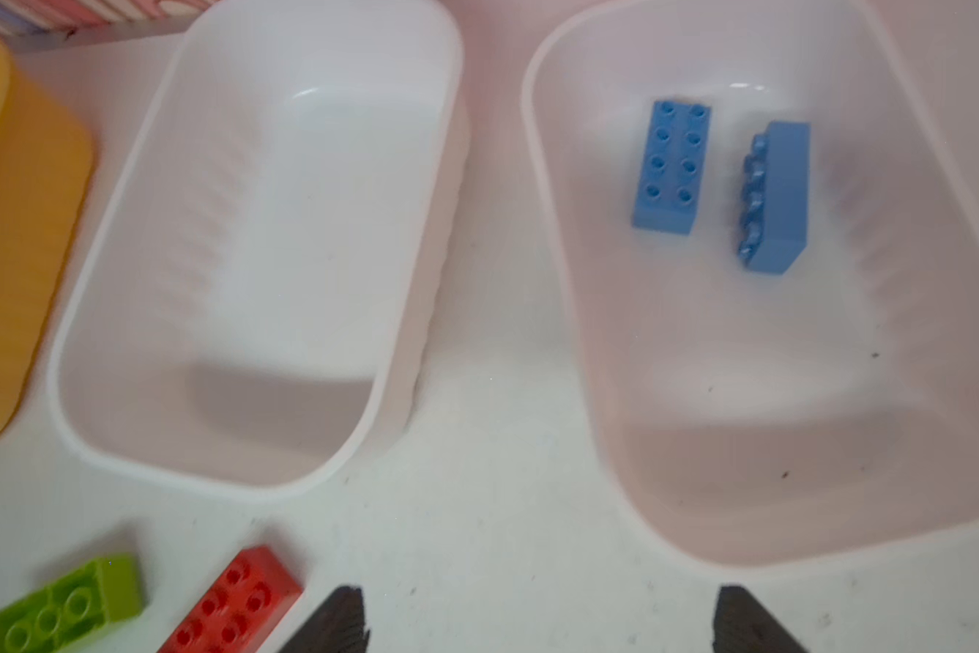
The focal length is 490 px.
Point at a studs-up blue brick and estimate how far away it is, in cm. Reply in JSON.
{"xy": [674, 156], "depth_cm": 25.7}
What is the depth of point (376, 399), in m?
0.201
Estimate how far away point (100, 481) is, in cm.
27.7
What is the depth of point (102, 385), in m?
0.238
